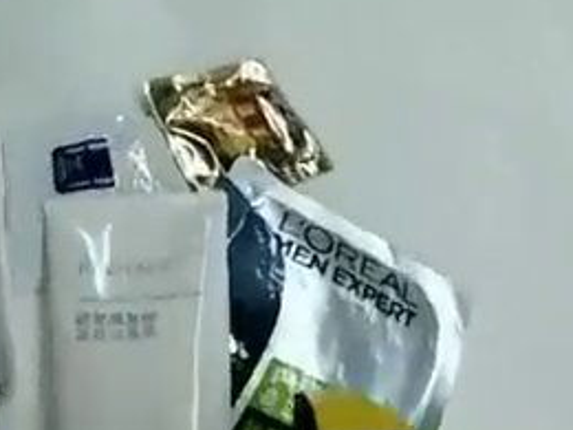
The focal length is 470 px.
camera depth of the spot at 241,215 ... 169 mm
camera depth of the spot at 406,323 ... 174 mm
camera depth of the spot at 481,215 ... 221 mm
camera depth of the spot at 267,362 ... 147 mm
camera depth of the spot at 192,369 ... 119 mm
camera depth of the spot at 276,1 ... 246 mm
